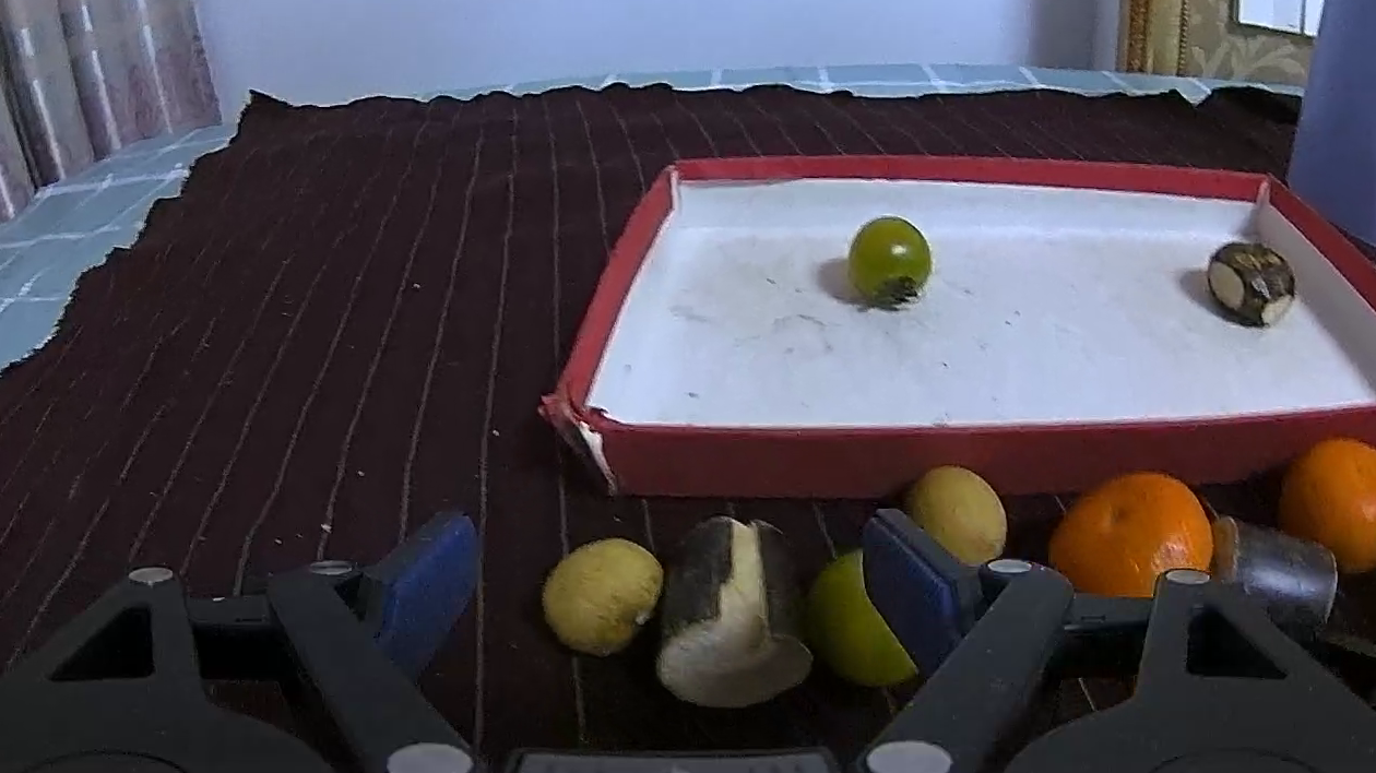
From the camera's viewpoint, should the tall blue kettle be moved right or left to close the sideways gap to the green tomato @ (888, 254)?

left

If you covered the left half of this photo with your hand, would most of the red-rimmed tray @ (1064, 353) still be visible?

yes

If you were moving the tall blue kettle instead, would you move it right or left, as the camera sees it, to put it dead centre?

left

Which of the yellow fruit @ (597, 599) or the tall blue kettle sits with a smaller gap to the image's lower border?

the yellow fruit

